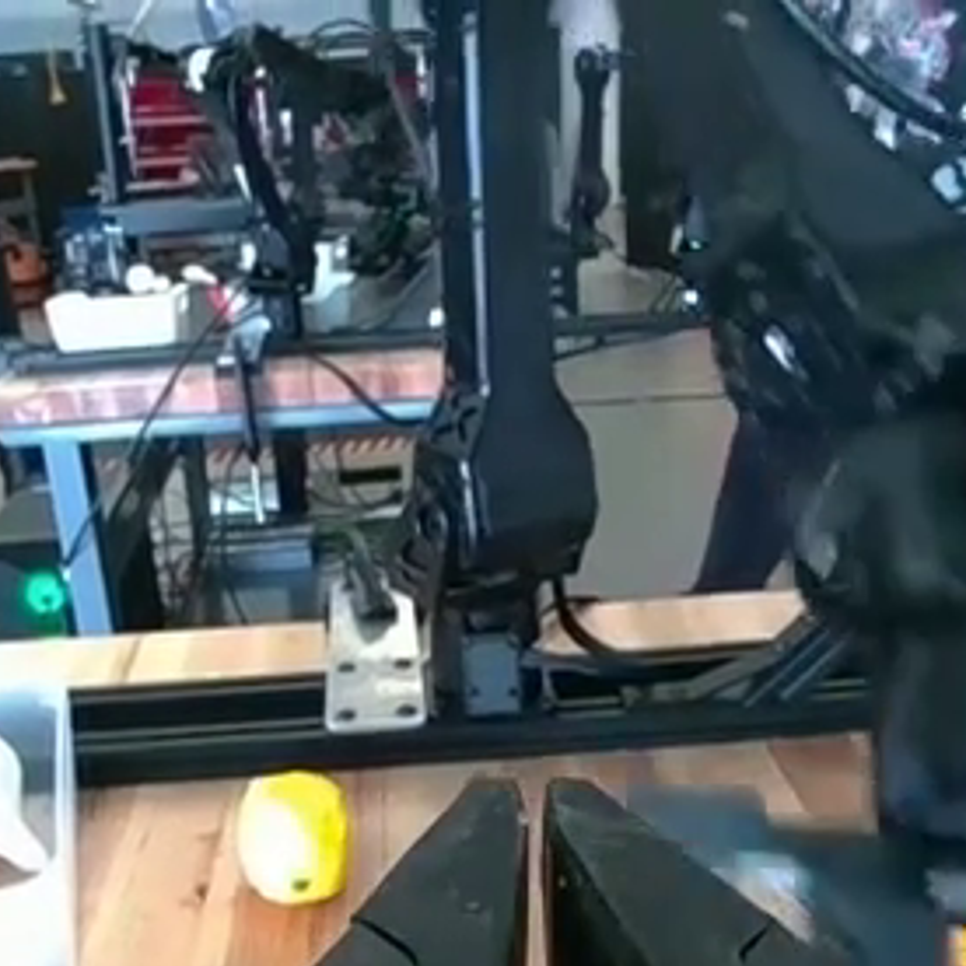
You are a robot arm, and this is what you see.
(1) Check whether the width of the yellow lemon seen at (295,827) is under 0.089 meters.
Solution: Yes.
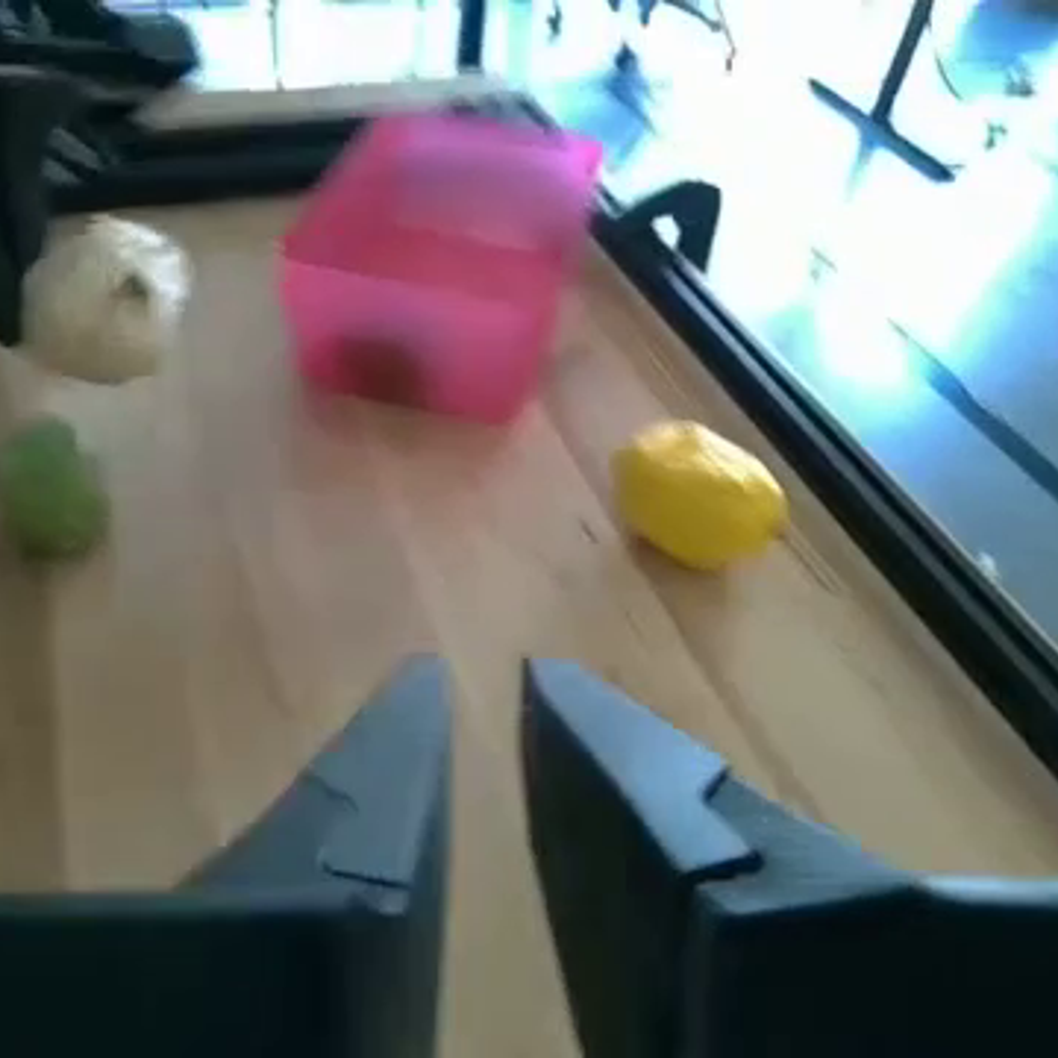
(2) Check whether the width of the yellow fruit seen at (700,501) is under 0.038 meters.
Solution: No.
